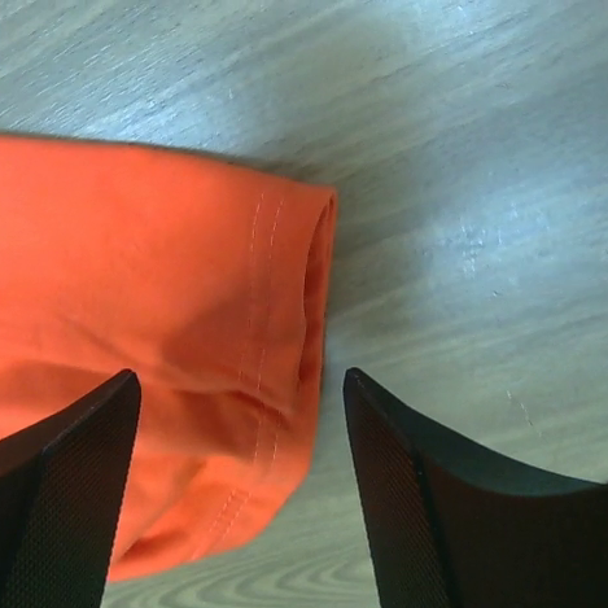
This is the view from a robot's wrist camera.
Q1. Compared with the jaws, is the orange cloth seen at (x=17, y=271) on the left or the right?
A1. Left.

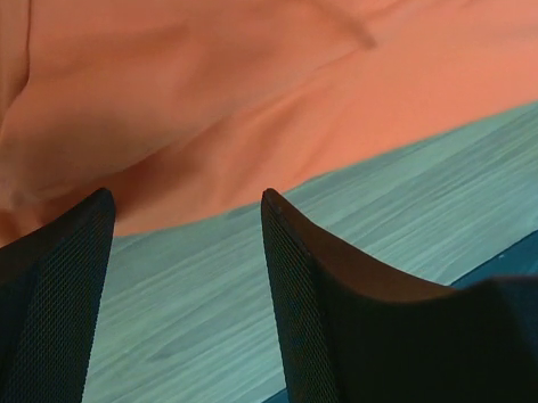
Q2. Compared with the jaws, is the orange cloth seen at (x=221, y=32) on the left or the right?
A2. Right.

